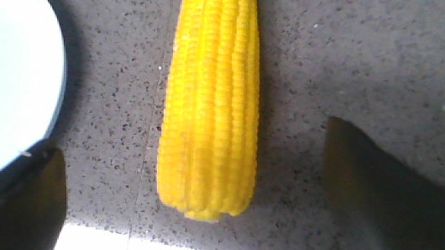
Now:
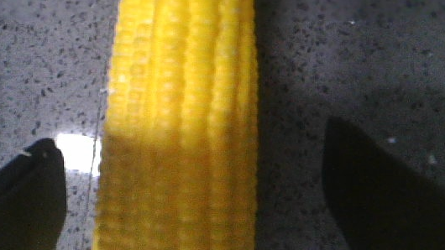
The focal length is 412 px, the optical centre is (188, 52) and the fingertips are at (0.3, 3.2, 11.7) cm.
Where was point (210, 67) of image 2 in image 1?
[234, 30]
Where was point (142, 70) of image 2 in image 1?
[196, 30]
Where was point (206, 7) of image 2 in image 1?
[232, 0]
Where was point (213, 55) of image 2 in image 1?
[235, 24]
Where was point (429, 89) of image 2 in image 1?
[362, 62]
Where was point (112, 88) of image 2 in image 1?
[176, 46]
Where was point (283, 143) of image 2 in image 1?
[275, 96]
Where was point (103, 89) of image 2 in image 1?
[161, 66]
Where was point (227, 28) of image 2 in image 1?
[243, 12]
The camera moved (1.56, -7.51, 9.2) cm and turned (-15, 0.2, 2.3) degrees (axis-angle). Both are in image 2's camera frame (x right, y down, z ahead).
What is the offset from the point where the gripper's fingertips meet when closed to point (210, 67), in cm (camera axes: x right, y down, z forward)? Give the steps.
Match in image 1: (234, 30)
Lens distortion: small
With the camera's turn undone = (234, 30) rotated by (15, -0.2, -2.3) degrees = (232, -84)
Disparity in y = -84 - 67 = -151 px
Pixels from centre = -84 - 52 = -136 px
Depth = (focal length × move down - pixels from centre × move ahead) / disparity = (412 × (-7.51) - (-136) × 9.2) / (-151) = (-3094.12 - (-1251.2)) / (-151) = -1842.92 / (-151) = 12.2 cm
Right of the camera = (x - centre x) × depth / focal length = (210 - 188) × 12.2 / 412 = 0.7 cm
Down from the camera = (y - centre y) × depth / focal length = (67 - 52) × 12.2 / 412 = 0.4 cm
Offset = (right, down, depth) - fingertips = (0.7, 0.4, 12.2) - (0.3, 3.2, 11.7) = (0.4, -2.8, 0.5) cm
Would closing now pinch that exact spot? no
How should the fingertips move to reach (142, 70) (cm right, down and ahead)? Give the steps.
Match in image 1: (196, 30)
Lens distortion: small
With the camera's turn undone = (196, 30) rotated by (15, -0.2, -2.3) degrees = (192, -83)
Disparity in y = -83 - 70 = -153 px
Pixels from centre = -83 - 52 = -135 px
Depth = (focal length × move down - pixels from centre × move ahead) / disparity = (412 × (-7.51) - (-135) × 9.2) / (-153) = (-3094.12 - (-1242)) / (-153) = -1852.12 / (-153) = 12.1 cm
Right of the camera = (x - centre x) × depth / focal length = (142 - 188) × 12.1 / 412 = -1.4 cm
Down from the camera = (y - centre y) × depth / focal length = (70 - 52) × 12.1 / 412 = 0.5 cm
Offset = (right, down, depth) - fingertips = (-1.4, 0.5, 12.1) - (0.3, 3.2, 11.7) = (-1.7, -2.7, 0.4) cm
Would closing now pinch that exact spot? no
